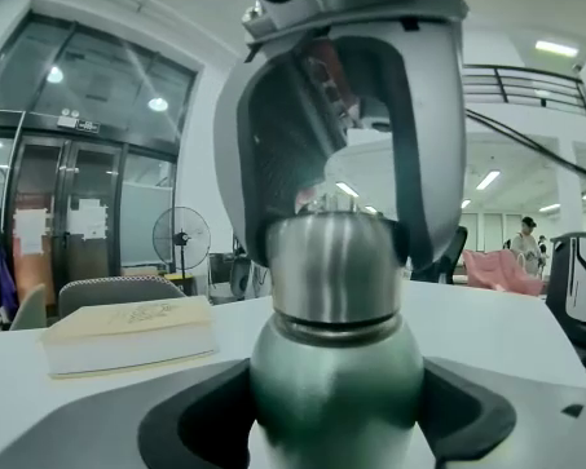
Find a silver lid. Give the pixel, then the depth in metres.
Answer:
[334, 269], 0.057 metres

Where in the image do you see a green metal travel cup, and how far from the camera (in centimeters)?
(334, 417), 4.7 centimeters

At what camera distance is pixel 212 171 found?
3.385 metres

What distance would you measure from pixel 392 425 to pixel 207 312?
238 millimetres

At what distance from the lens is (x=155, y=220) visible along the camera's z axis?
2.918m

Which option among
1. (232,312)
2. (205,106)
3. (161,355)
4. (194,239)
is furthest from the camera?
(205,106)

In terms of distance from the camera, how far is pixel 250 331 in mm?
266

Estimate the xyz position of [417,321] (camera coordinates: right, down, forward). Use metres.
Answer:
(0.189, 0.131, 0.241)

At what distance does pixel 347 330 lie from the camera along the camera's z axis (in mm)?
57

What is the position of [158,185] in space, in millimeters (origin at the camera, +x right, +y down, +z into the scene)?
(-2206, -848, 3018)

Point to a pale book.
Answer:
(126, 332)

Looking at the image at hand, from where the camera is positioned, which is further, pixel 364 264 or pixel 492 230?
pixel 492 230

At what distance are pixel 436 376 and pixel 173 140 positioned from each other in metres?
4.158

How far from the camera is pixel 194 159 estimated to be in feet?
10.352

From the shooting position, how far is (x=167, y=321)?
199 mm

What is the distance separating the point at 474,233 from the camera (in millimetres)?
3348

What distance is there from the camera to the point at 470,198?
3515 mm

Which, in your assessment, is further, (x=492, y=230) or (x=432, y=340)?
(x=492, y=230)

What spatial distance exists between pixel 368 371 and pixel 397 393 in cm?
1.7

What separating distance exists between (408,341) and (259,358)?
61 millimetres
